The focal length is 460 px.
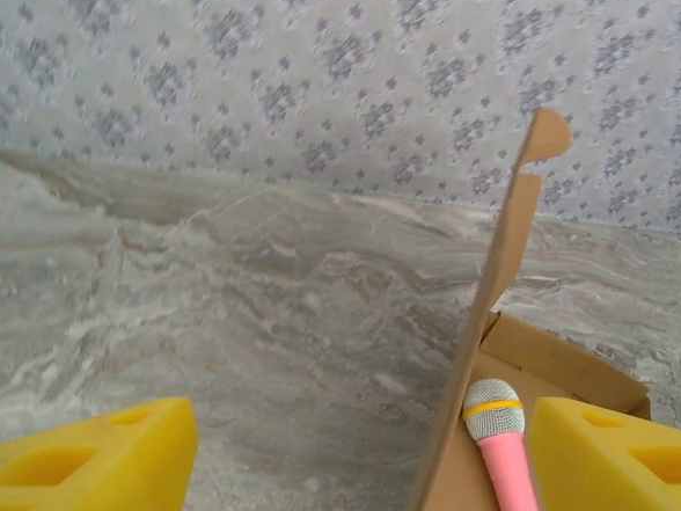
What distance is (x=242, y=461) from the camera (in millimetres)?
350

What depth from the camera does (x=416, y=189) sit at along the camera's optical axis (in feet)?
2.011

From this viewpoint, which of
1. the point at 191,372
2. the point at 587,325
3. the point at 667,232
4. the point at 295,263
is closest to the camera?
the point at 191,372

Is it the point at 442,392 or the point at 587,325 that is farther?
the point at 587,325

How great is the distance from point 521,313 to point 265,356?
29.5 centimetres

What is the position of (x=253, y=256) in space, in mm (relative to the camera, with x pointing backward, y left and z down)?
(-480, 91, 1)

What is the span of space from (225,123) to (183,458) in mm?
475

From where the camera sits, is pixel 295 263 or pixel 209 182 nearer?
pixel 295 263

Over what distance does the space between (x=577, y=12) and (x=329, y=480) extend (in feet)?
1.636

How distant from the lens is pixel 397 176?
1.949 feet

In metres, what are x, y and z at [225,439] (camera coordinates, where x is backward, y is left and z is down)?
(-0.357, 0.090, 0.144)

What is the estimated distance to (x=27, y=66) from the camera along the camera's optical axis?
0.448 m

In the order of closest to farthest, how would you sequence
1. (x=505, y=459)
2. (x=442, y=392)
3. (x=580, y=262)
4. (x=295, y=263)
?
(x=505, y=459), (x=442, y=392), (x=295, y=263), (x=580, y=262)

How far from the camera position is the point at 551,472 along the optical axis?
83mm

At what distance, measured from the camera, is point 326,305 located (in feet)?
1.511

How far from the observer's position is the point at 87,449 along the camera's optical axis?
71 millimetres

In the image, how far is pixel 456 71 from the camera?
48.7 centimetres

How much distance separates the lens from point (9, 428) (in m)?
0.330

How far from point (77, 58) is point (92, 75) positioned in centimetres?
1.9

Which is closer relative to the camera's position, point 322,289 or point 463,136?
point 322,289

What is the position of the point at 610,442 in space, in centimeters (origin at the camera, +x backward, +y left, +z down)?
(-6.8, -4.2, 2.9)

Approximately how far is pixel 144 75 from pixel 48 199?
0.159 m

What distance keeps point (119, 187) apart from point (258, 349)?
24.6 cm
